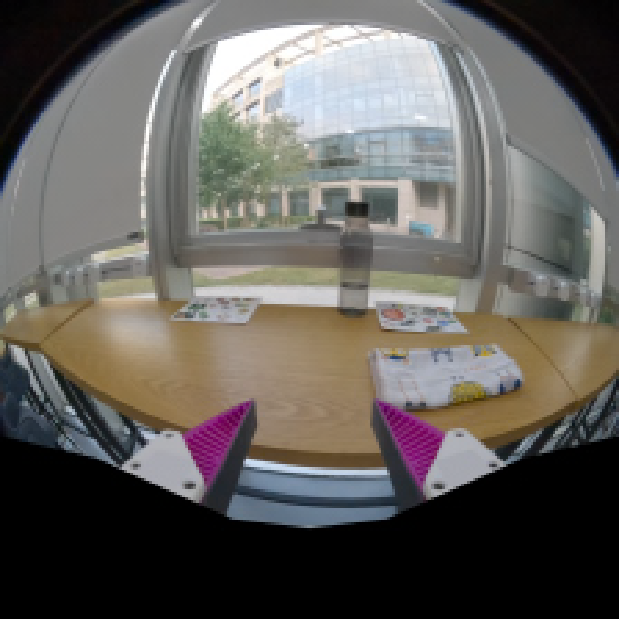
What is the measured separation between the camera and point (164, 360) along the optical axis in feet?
1.220

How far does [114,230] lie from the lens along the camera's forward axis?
0.543m

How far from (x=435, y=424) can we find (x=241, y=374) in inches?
11.25

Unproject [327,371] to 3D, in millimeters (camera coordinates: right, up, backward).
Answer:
(27, -97, -364)

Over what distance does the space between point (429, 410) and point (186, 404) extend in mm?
328

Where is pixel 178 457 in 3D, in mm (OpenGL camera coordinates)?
(-53, -60, -72)

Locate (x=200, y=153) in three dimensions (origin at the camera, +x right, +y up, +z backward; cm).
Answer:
(-34.6, 49.0, -58.5)

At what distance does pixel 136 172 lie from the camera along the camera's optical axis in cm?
48.9

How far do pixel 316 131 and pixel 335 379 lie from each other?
624mm

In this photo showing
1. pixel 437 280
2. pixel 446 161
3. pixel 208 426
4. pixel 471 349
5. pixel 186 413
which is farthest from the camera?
pixel 437 280

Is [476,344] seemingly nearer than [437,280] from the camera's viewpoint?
Yes

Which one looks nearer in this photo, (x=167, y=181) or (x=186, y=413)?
(x=186, y=413)

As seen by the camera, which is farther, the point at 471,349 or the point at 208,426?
the point at 471,349

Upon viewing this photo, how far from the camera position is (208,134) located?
55.8cm

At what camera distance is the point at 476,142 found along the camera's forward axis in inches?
16.15

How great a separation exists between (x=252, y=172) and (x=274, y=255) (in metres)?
0.260

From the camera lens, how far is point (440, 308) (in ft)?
1.889

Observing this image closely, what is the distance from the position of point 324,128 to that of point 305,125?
0.181ft

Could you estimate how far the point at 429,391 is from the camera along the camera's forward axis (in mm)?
277

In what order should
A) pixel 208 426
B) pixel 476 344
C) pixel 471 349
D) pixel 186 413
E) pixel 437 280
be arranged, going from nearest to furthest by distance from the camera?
pixel 208 426, pixel 186 413, pixel 471 349, pixel 476 344, pixel 437 280

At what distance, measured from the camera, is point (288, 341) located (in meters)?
0.447

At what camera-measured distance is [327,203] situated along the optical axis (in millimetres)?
615

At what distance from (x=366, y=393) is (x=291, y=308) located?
0.319 meters
